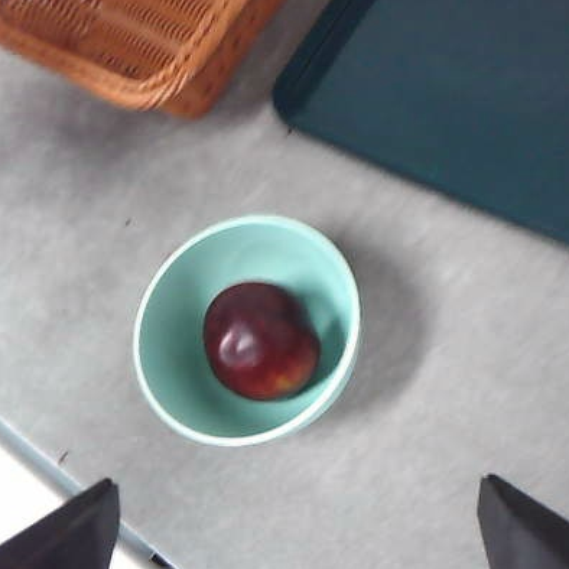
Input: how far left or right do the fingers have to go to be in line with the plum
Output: My estimate is 1.9 cm left.
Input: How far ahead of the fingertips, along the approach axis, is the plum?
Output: Close to 19.0 cm.
